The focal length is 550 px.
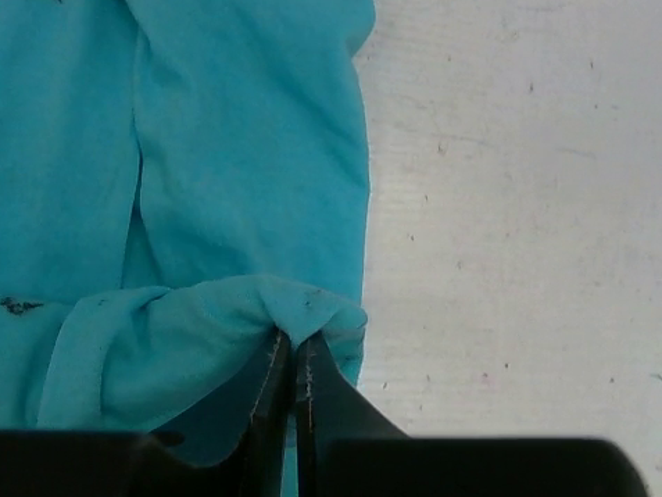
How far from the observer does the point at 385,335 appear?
225 mm

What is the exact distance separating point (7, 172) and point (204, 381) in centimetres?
10.6

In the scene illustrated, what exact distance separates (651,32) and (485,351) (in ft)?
0.521

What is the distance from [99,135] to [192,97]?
3.6cm

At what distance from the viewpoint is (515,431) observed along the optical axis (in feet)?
0.780

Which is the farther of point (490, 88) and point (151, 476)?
point (490, 88)

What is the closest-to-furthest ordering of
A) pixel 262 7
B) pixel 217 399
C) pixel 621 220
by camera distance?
pixel 217 399, pixel 262 7, pixel 621 220

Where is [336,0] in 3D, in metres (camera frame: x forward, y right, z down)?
(0.195, 0.002, -0.086)

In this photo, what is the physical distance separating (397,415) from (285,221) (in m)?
0.096

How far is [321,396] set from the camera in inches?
3.75

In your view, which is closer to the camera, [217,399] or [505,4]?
[217,399]

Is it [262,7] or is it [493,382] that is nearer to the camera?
[262,7]

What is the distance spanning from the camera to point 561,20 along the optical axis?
23.8 cm

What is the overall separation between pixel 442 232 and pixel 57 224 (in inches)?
5.80

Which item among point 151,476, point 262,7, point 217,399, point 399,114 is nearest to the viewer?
point 151,476

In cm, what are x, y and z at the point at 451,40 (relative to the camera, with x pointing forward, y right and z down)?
(22.8, 4.9, -8.5)

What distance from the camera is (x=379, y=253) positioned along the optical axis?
0.734 feet

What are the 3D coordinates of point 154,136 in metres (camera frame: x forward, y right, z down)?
(0.187, -0.061, -0.038)

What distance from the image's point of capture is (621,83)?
9.61 inches

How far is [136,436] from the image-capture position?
0.112 ft

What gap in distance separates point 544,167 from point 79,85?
0.187m

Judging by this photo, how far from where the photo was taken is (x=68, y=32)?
18.7cm

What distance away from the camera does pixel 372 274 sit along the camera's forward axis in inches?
8.79
